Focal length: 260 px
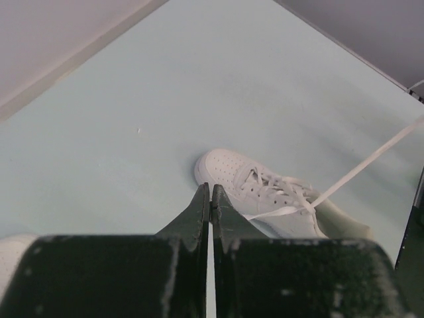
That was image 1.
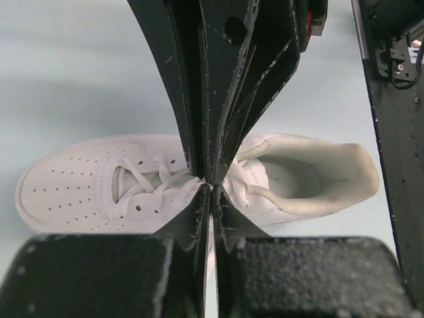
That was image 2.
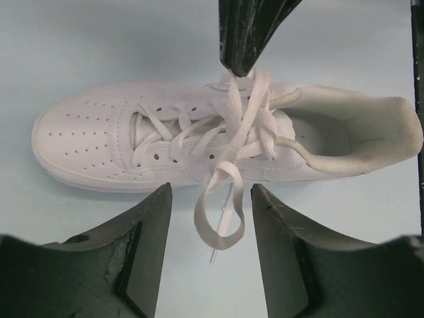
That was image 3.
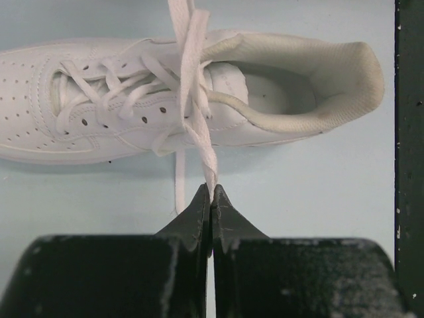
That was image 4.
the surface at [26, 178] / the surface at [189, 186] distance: 5.4 inches.
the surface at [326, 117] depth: 6.6 inches.
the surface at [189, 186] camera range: 9.6 inches.
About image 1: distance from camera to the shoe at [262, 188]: 15.2 inches.
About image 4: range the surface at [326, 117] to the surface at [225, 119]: 2.9 inches.
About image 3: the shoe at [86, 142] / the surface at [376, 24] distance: 14.3 inches.
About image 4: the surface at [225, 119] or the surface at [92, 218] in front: The surface at [225, 119].
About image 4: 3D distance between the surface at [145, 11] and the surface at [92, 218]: 7.6 inches.
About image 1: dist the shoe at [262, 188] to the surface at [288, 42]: 17.1 inches.
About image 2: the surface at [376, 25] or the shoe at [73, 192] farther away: The surface at [376, 25].
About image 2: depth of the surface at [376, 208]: 13.0 inches.
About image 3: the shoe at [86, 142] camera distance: 7.2 inches.
